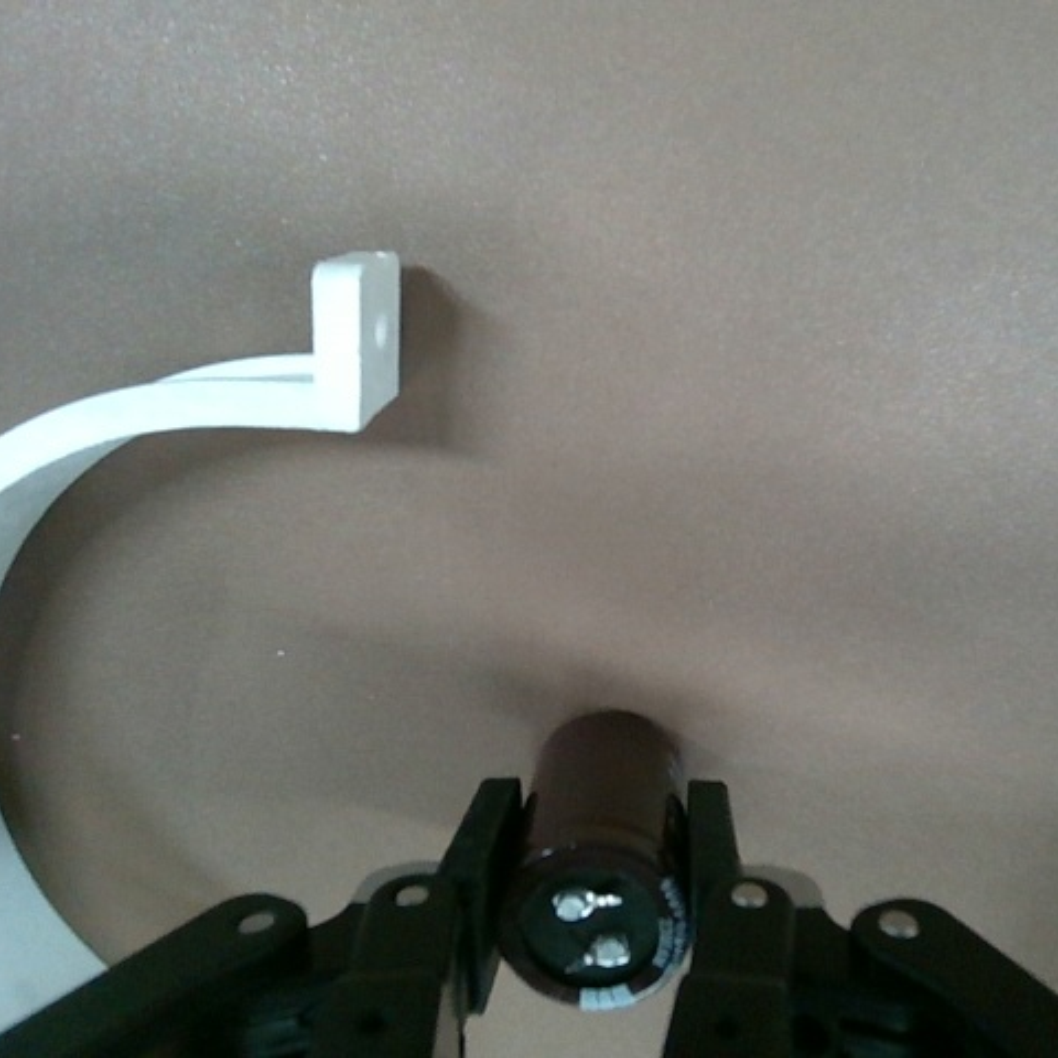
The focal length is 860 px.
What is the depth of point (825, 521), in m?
0.15
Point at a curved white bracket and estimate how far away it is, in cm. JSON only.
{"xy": [14, 957], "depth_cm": 16.5}
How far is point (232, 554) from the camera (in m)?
0.16
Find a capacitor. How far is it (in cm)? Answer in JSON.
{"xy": [591, 904], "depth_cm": 12.3}
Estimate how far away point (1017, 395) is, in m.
0.15
